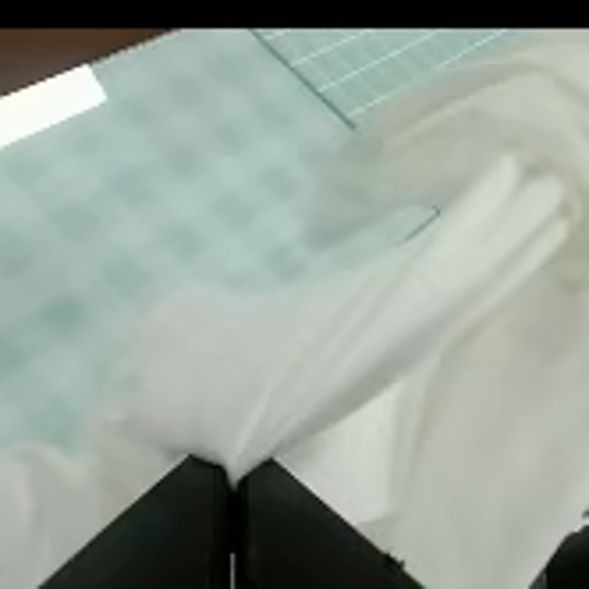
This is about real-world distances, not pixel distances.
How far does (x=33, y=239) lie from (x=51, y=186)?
0.068 meters

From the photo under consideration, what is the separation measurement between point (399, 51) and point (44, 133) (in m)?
0.529

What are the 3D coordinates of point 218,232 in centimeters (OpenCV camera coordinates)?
(-7.7, -6.3, 86.5)

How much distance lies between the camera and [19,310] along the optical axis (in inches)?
28.53

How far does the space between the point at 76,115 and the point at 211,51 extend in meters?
0.213

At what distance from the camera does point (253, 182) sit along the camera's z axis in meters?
0.924

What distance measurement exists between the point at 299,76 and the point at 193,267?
1.127 feet

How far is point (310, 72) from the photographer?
41.88 inches

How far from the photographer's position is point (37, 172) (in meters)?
0.812

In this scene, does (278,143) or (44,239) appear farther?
(278,143)

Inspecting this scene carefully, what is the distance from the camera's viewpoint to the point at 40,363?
706 mm

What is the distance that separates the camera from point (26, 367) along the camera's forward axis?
2.293 feet

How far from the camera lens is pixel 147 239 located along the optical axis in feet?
2.699

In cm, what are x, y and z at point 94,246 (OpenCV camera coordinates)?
(-18.8, -4.5, 79.3)

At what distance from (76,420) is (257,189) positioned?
34.4cm

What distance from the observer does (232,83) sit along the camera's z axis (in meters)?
0.997

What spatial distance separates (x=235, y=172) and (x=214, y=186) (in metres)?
0.036

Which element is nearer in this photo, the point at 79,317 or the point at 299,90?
the point at 79,317

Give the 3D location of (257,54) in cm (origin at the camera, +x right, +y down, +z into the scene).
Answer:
(-4.5, -28.8, 104.2)

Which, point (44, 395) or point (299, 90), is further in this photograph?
point (299, 90)

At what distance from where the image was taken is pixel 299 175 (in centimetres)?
95.9
